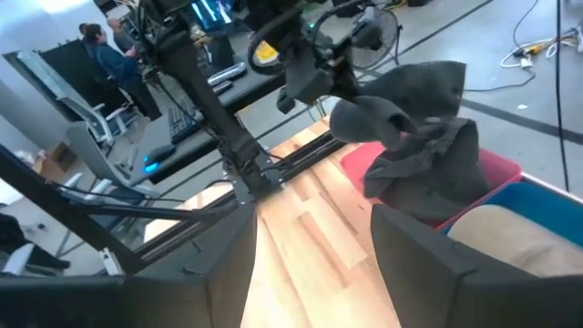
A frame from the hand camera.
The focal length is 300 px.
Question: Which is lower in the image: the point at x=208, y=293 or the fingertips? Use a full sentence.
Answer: The point at x=208, y=293 is lower in the image.

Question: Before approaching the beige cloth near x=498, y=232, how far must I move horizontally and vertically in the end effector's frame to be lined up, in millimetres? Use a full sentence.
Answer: The sideways and vertical offset from the gripper's axis to the beige cloth near x=498, y=232 is 253 millimetres to the right and 152 millimetres down.

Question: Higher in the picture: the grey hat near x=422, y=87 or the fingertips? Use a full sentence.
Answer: In the picture, the grey hat near x=422, y=87 appears higher than the fingertips.

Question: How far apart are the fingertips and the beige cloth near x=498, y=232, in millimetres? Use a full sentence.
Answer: The beige cloth near x=498, y=232 is located 368 millimetres from the end effector's fingertips.

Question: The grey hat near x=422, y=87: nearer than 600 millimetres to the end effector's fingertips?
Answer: yes

